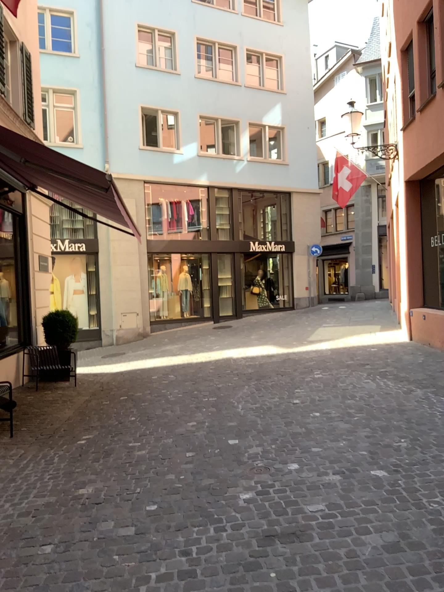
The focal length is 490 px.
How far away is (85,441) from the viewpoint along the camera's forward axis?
473cm

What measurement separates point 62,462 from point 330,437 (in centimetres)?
228

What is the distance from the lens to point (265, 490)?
3201mm

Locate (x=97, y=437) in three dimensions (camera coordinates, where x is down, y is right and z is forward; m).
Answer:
(1.40, -1.23, 4.85)

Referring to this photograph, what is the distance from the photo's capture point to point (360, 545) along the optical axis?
8.03 ft

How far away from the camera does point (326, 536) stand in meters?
2.56

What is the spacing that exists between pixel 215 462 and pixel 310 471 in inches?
30.2

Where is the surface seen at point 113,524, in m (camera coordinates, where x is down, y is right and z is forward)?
(1.36, -0.65, 2.92)

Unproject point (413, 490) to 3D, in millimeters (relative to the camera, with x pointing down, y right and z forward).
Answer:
(1205, 1175, 3043)

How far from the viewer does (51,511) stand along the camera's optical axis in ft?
10.6

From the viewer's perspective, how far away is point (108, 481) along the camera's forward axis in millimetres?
3664

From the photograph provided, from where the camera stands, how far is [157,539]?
2705 mm

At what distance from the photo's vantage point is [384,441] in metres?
3.94

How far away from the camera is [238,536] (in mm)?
2639
